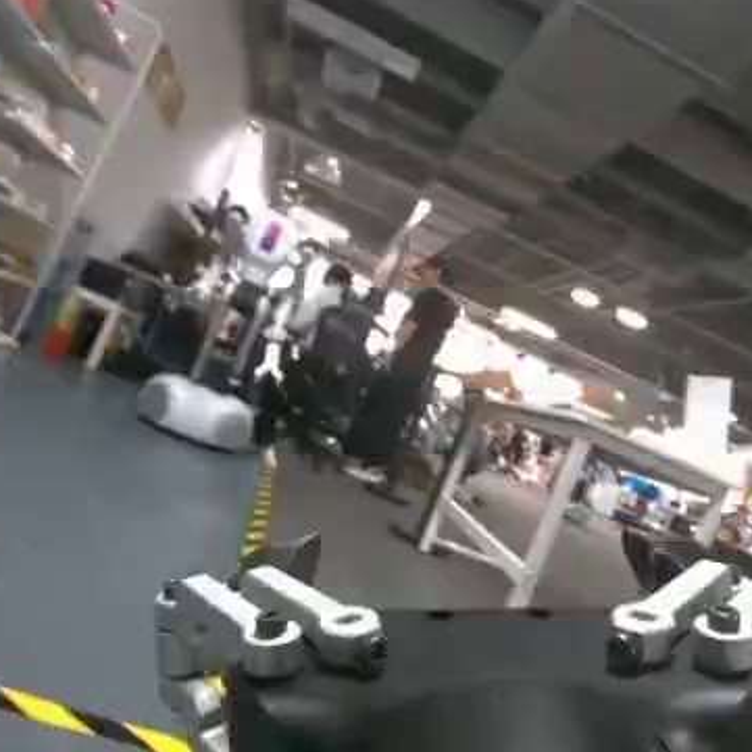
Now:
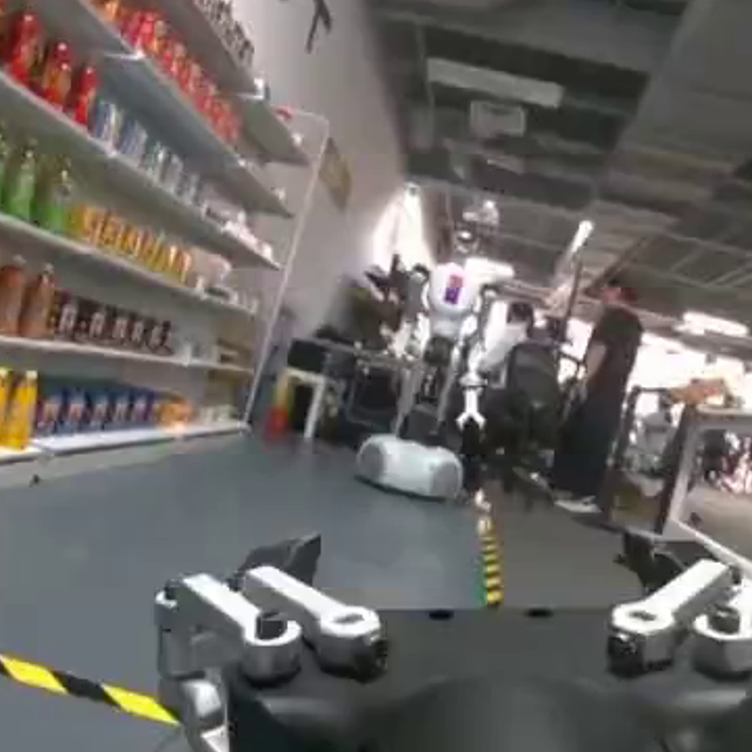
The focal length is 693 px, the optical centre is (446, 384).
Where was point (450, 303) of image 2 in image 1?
[265, 250]
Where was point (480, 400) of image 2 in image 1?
[282, 356]
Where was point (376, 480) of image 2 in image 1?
[158, 421]
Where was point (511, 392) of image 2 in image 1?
[316, 353]
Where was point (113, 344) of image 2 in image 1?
out of view
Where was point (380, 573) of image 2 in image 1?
[131, 516]
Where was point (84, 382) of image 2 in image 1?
out of view
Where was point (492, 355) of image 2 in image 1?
[303, 312]
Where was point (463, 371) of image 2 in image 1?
[268, 323]
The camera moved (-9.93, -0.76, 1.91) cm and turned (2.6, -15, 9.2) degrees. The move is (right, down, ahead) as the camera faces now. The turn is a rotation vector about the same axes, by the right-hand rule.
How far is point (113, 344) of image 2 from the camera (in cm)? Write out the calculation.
Same point in image 1: out of view, so can't triangulate
Estimated depth ≈ 264.7 cm
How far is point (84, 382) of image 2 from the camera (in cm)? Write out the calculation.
Same point in image 1: out of view, so can't triangulate
Estimated depth ≈ 265.5 cm
